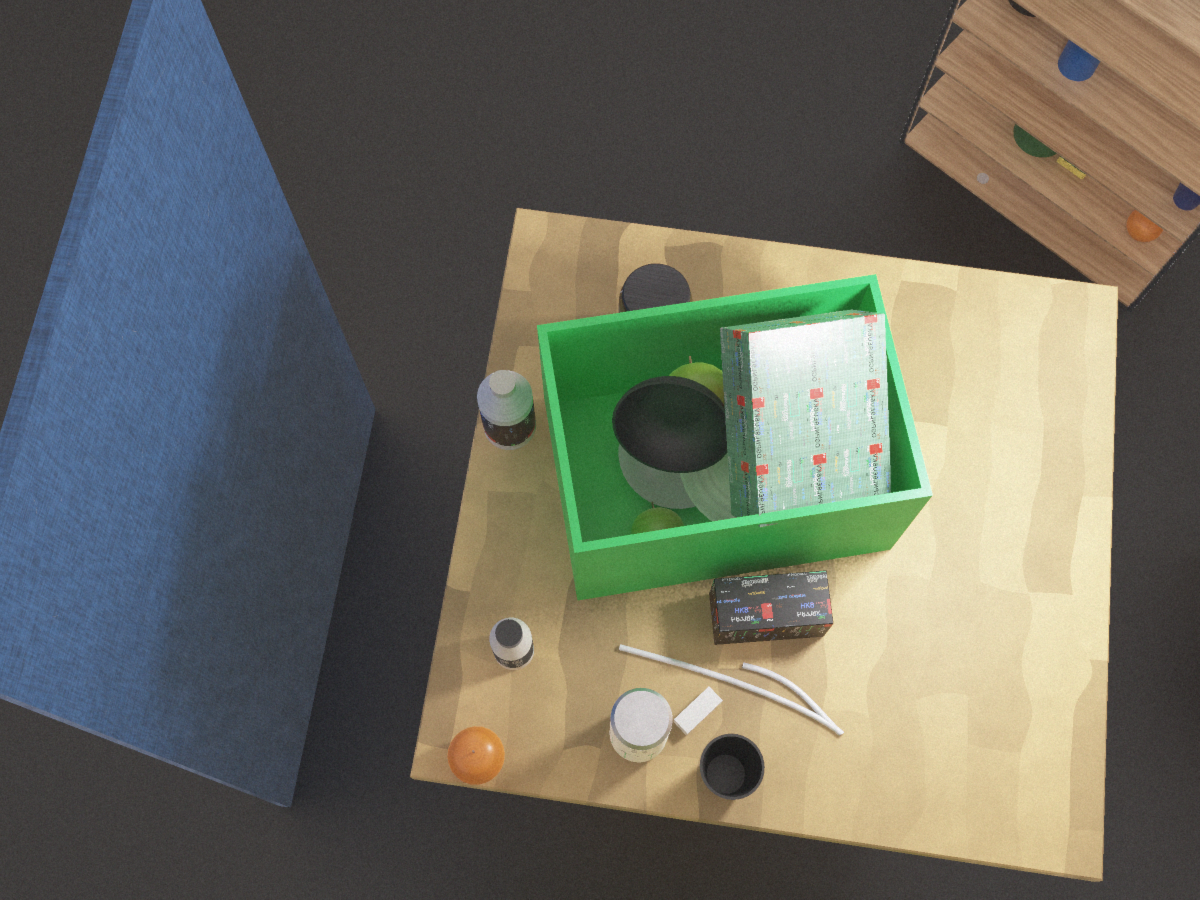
Prompt: which one is more distant the point at column 774, row 178 or the can at column 640, row 724
Response: the point at column 774, row 178

Prompt: depth check: the point at column 1181, row 345 beyond the box at column 806, row 411? Write 1 for yes and 0 for no.
Response: 1

Prompt: What depth does the camera see the point at column 722, row 337 at?
Response: 1.45 metres

